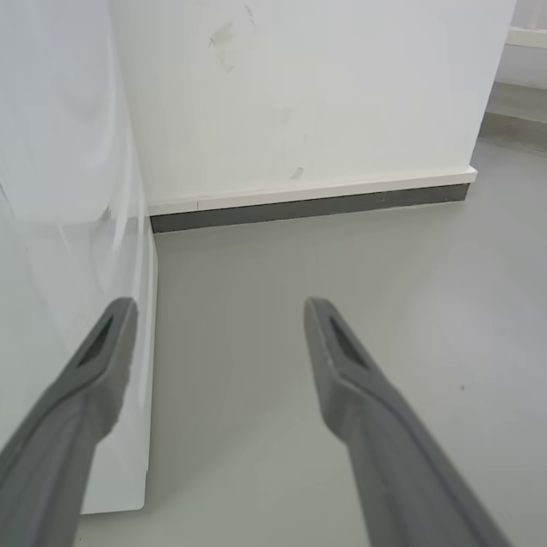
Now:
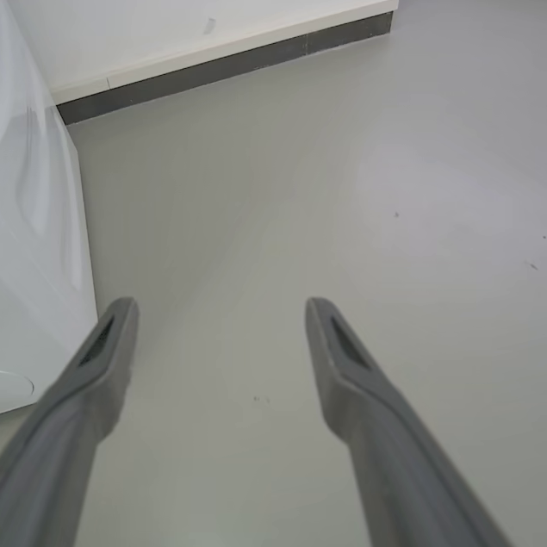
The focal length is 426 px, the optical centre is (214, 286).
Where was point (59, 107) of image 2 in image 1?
[152, 218]
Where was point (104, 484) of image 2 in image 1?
out of view
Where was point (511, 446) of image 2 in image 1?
out of view
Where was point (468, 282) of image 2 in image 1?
[537, 473]
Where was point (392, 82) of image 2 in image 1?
[465, 247]
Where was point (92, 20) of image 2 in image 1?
[197, 154]
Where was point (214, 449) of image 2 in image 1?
out of view
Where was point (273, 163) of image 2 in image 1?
[342, 306]
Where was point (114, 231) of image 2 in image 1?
[180, 344]
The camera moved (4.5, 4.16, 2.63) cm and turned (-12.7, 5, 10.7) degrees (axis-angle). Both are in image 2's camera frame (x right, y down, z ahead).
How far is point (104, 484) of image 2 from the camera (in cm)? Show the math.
Same point in image 1: out of view, so can't triangulate
Estimated depth ≈ 45.4 cm
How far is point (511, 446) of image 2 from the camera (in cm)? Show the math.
Same point in image 1: out of view, so can't triangulate
Estimated depth ≈ 41.6 cm
